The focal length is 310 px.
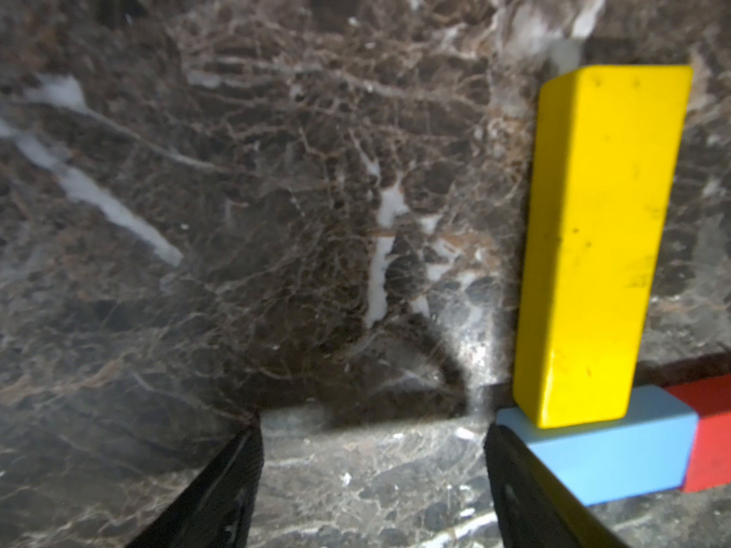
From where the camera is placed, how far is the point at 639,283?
0.264 ft

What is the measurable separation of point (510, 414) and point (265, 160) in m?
0.102

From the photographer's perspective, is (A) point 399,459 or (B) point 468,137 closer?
(B) point 468,137

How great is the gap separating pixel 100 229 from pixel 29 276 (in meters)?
0.021

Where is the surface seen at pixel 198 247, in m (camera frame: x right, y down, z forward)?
(-0.042, -0.006, 0.079)

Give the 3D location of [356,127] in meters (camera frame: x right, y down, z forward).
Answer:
(-0.002, -0.034, 0.076)

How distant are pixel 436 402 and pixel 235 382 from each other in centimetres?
6.2

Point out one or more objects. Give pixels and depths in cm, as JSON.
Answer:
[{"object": "light blue block", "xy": [612, 446], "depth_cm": 9.3}]

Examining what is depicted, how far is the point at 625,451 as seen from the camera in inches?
3.72

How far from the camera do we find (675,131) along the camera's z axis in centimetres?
7.1

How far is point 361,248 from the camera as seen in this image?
3.30 inches

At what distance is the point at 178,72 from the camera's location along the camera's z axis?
2.69 inches

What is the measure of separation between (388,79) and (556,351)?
79 millimetres

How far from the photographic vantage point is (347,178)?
79mm

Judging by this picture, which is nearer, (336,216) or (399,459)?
(336,216)

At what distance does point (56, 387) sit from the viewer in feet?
0.276

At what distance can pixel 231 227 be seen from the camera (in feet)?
0.257
